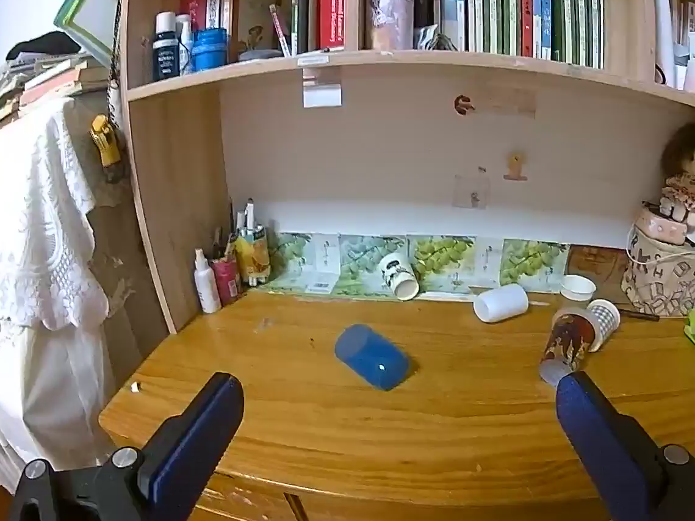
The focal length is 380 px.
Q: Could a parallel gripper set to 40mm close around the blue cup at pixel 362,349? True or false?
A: False
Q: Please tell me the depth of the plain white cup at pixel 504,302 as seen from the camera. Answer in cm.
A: 67.6cm
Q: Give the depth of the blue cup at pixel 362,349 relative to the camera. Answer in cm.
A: 54.4cm
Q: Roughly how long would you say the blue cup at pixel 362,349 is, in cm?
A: 11.7cm
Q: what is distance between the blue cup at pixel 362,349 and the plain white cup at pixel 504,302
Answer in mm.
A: 290mm
